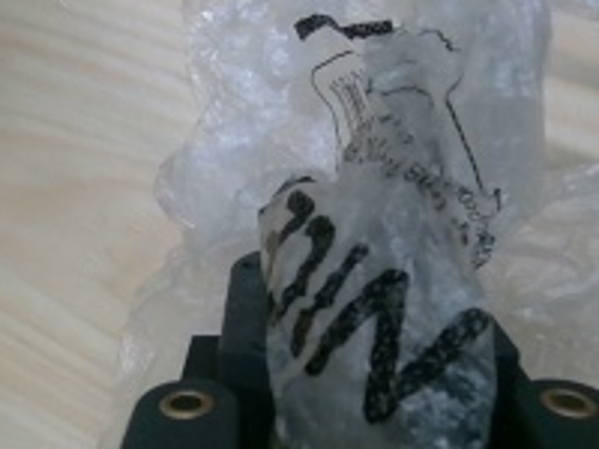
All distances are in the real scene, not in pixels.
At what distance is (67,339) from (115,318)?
0.013 metres

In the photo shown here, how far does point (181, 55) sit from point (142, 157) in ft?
0.110

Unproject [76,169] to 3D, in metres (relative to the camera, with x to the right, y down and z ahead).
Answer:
(-0.060, -0.015, 0.173)

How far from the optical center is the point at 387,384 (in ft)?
0.233

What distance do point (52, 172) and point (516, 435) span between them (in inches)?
5.55

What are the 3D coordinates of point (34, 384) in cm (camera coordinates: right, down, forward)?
(-6.3, 3.8, 15.0)

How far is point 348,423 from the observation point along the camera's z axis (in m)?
0.072

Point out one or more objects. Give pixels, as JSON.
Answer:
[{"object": "crumpled clear plastic bag", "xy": [573, 258]}]

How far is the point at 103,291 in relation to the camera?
15.8 centimetres

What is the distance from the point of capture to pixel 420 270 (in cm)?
7.5

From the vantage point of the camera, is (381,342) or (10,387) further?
(10,387)

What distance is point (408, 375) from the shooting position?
0.234 feet

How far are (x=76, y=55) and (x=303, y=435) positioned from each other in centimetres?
15.1

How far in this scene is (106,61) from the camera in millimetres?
187

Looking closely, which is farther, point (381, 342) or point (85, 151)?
point (85, 151)

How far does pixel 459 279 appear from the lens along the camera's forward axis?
7.6cm

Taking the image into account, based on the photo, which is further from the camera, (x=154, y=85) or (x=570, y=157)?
(x=154, y=85)

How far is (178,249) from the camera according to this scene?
0.516ft
